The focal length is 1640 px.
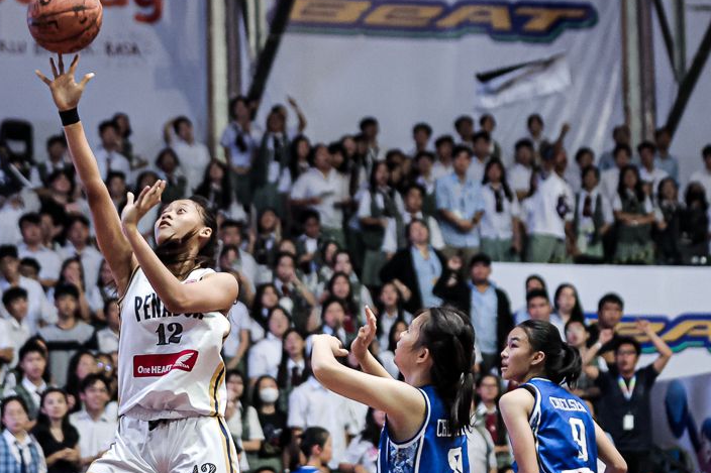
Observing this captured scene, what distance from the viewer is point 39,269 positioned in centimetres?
1601

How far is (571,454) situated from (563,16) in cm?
1629

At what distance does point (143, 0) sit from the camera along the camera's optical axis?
21.6 metres

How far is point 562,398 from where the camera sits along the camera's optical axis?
780 cm

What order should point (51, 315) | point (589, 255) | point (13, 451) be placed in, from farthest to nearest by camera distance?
point (589, 255) → point (51, 315) → point (13, 451)

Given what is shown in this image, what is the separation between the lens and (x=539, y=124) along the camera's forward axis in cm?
2112

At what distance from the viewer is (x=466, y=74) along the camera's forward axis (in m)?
22.9

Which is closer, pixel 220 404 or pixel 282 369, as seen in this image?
pixel 220 404

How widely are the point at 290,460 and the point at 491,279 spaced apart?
3625mm

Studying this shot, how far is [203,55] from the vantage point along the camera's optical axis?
21.8 metres

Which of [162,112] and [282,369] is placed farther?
[162,112]

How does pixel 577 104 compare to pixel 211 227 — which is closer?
pixel 211 227

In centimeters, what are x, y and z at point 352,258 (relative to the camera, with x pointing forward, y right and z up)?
(1787, -3, -24)

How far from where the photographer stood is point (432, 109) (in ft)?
74.5

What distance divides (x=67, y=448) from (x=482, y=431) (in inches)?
152

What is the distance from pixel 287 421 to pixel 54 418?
8.65 ft

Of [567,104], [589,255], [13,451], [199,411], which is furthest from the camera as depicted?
[567,104]

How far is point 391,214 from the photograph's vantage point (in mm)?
18168

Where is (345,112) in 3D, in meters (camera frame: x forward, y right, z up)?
(22.41, -0.13, 1.69)

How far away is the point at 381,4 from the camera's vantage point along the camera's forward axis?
895 inches

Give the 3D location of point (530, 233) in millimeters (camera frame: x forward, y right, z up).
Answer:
(18744, 1988, 31)

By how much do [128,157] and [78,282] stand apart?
3.37m

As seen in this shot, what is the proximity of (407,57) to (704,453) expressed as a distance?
27.2 ft
